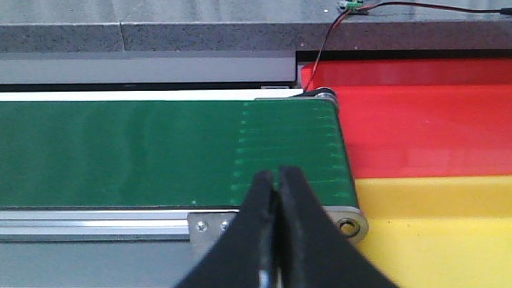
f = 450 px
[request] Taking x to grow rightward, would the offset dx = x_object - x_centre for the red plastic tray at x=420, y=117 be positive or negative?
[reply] Positive.
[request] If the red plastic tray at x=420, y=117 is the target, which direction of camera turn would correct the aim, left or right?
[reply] Right.
